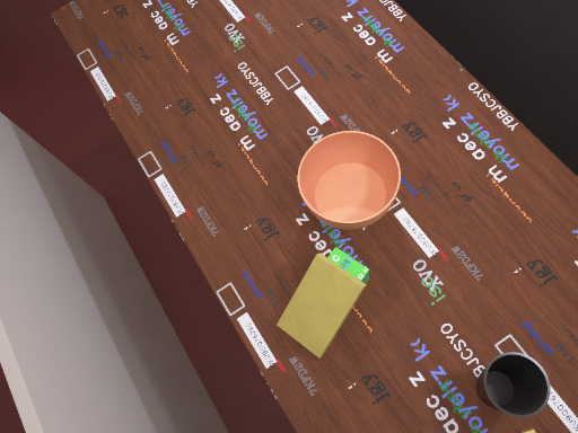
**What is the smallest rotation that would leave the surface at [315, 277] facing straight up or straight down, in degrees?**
30 deg

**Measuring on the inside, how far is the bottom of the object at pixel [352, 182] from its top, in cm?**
7.0 cm

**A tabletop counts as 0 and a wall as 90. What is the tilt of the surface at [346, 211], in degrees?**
0 deg

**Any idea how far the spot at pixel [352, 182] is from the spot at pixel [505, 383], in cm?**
36.8 cm

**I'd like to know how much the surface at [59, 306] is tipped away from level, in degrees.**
90 deg

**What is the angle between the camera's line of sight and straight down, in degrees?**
23 deg

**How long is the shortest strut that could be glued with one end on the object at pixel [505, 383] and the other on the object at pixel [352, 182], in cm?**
24.0 cm

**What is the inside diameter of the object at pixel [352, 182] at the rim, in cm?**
14.7 cm

